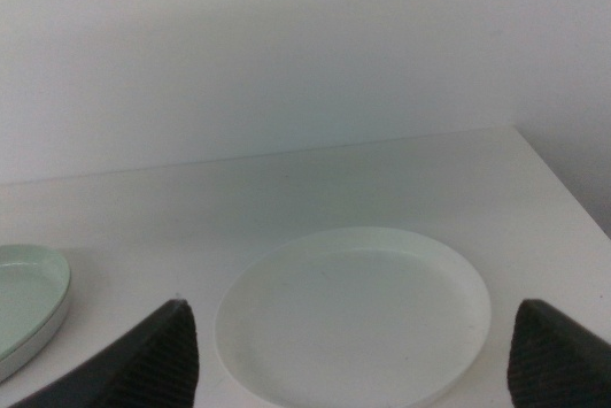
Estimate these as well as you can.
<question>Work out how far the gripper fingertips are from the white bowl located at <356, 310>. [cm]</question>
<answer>roughly 25.7 centimetres</answer>
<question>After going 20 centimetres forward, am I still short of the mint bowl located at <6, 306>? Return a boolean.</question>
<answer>True</answer>
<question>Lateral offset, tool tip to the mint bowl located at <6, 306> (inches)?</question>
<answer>My estimate is 10.7 inches to the left.</answer>
